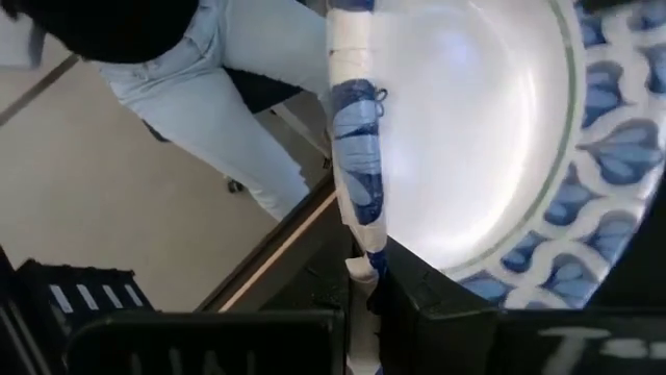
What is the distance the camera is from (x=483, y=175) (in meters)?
0.160

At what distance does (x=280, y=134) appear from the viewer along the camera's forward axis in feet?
4.345

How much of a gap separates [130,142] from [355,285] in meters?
1.657

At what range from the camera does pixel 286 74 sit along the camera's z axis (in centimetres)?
74.7

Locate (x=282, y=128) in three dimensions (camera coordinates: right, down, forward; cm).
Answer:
(-19.6, -22.8, 132.9)

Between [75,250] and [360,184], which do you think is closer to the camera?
[360,184]

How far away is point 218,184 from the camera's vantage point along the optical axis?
131.9 centimetres

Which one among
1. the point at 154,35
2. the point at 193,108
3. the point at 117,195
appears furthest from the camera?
the point at 117,195

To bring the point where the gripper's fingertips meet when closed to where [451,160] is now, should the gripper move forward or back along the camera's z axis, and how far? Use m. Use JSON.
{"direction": "forward", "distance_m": 0.040}

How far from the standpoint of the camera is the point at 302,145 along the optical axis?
51.11 inches

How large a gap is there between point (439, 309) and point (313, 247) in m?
0.311

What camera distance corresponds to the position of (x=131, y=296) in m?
0.531

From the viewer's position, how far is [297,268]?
0.359 m

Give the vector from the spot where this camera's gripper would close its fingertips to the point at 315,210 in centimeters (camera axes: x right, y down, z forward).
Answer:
(-2.9, 0.8, 26.4)

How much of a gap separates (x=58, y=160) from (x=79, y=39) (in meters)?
1.245

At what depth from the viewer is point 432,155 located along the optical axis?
144mm

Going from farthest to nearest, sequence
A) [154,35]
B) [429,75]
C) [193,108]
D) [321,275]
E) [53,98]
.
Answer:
[53,98] → [193,108] → [154,35] → [429,75] → [321,275]

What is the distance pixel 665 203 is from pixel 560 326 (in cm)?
39.7

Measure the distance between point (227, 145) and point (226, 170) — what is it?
0.067m

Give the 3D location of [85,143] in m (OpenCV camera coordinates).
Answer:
(-1.109, -0.195, 1.504)

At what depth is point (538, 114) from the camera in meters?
0.160

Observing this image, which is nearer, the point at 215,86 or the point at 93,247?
the point at 215,86

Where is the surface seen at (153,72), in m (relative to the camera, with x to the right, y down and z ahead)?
(-0.336, -0.214, 0.629)

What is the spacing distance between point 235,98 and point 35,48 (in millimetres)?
356

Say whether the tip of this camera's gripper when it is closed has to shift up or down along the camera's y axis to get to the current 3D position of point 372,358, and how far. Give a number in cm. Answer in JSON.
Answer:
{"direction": "down", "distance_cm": 2.7}

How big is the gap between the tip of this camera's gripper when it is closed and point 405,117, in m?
0.054

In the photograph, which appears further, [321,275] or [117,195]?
[117,195]
